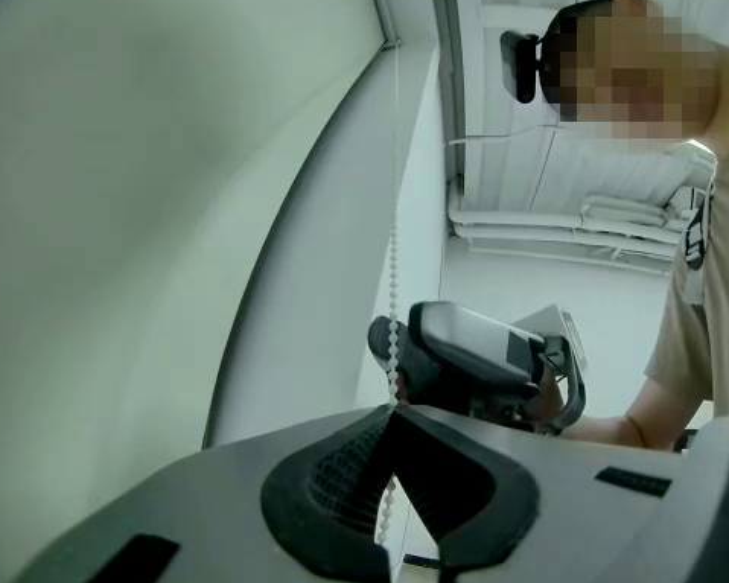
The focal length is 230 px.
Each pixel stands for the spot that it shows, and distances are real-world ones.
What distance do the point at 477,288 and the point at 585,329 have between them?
973 millimetres

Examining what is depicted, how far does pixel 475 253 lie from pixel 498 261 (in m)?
0.211

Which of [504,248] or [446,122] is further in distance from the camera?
[504,248]

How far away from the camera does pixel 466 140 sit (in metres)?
1.173

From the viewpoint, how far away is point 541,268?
1635 millimetres

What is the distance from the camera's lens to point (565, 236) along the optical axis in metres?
1.337

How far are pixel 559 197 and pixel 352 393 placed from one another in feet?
7.254

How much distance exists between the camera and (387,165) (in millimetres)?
349

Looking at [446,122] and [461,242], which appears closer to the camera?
[446,122]

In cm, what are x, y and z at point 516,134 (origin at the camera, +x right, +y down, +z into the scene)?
(97.6, -105.4, 115.4)

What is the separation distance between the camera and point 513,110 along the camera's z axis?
1029mm

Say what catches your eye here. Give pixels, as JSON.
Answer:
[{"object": "bead chain", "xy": [394, 293]}]

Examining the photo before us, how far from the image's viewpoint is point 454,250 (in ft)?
6.365

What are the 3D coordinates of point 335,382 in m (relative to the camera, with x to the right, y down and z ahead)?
(-0.032, 0.098, 0.238)

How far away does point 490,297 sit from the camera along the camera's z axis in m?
1.688

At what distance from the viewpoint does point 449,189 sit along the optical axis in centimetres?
167.3

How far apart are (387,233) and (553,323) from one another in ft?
0.696

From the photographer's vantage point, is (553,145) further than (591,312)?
No
